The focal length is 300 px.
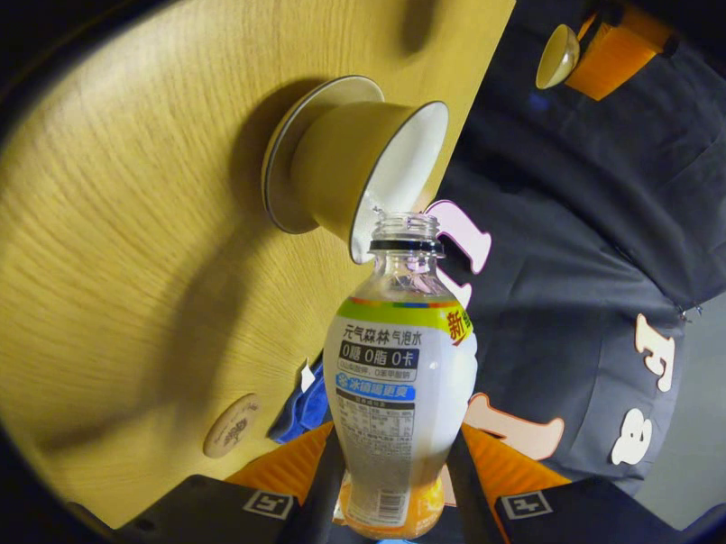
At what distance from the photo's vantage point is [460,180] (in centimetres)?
87.5

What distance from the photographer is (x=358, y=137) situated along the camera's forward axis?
3.72 inches

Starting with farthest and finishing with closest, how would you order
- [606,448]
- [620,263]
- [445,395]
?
1. [620,263]
2. [606,448]
3. [445,395]

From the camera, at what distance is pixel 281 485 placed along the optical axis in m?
0.069

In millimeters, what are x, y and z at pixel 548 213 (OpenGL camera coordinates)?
(619, 246, -814)

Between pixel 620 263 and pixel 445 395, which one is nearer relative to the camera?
pixel 445 395

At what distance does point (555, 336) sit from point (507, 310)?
0.598 feet

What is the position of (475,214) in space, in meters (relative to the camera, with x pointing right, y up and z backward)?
(0.347, 0.210, -0.838)

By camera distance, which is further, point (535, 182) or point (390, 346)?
point (535, 182)

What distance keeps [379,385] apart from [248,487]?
2.37 inches

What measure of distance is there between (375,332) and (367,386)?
0.020 m

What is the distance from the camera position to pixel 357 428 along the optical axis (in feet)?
0.288

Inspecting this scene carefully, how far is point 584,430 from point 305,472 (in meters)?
0.936

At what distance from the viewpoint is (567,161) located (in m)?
0.756

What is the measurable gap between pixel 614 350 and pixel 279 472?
40.30 inches

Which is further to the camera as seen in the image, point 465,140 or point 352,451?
point 465,140

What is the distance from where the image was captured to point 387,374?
0.081m

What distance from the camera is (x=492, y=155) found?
85.3 cm

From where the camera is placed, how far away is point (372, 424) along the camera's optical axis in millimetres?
84

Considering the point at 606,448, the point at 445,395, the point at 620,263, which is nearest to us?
the point at 445,395

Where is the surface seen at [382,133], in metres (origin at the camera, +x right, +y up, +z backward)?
(0.005, 0.055, -0.090)

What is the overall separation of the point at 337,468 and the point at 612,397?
996 mm

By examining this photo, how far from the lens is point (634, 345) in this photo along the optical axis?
24.81 inches
